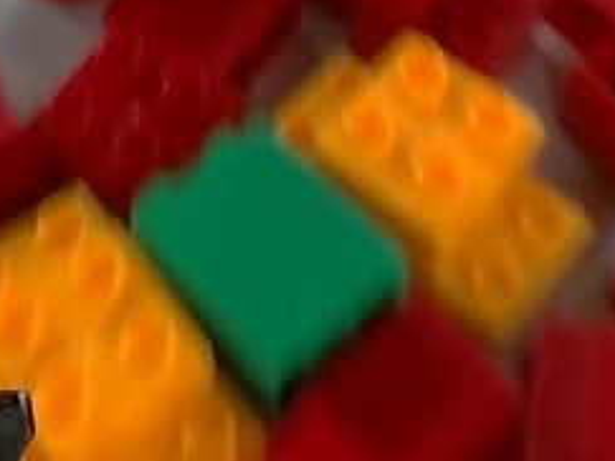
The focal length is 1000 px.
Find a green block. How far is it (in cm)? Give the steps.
Position in the image: (269, 259)
Endpoints: (189, 168), (344, 341)
Apparent size = sqrt((344 - 189)^2 + (341 - 168)^2) = 232 px
True size ≈ 4.0 cm
Depth = focal length * true size / apparent size = 1000 * 4.0 / 232 = 17.2 cm
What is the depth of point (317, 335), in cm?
15.6
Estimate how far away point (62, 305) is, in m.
0.159
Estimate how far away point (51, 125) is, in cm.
18.2
